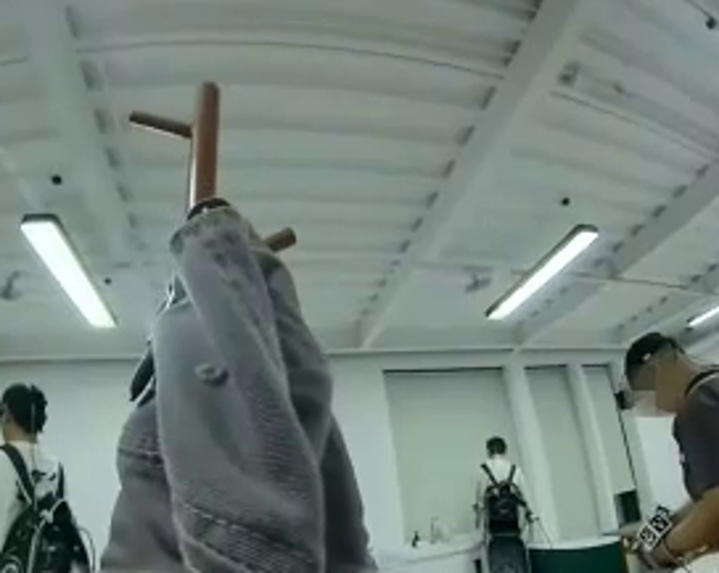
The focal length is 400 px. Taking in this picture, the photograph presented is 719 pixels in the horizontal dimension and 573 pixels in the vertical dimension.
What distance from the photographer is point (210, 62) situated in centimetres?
183.5

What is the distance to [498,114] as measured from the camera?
2.245 metres

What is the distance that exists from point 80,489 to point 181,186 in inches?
131.84

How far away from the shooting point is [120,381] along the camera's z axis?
3.847 m

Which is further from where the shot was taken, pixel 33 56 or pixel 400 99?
pixel 400 99

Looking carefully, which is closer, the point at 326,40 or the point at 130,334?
the point at 326,40

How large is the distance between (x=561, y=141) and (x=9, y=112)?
3371mm

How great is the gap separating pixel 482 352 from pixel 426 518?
7.712 ft

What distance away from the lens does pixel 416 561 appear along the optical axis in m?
3.452

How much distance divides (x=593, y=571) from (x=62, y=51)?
6.101 m

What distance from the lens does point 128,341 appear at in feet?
12.833

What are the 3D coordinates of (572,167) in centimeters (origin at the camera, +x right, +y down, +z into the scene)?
(156.6, -89.1, 292.3)

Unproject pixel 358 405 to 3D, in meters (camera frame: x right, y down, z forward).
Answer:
(0.014, 1.401, 4.646)

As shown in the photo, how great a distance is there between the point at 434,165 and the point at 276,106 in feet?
3.712

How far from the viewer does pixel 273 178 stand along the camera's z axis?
259.5 centimetres

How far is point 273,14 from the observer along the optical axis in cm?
172.5

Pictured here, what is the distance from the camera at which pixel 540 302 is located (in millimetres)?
4892

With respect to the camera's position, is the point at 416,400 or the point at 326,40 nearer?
the point at 326,40

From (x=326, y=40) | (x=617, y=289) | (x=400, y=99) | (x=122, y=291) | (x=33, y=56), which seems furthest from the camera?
(x=617, y=289)

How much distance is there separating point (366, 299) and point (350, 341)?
28.39 inches

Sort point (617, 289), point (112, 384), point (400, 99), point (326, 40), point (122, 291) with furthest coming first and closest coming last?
point (617, 289)
point (112, 384)
point (122, 291)
point (400, 99)
point (326, 40)

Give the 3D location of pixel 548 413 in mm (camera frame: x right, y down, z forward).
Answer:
(2789, 1721, 5559)

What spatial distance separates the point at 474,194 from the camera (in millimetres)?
2639
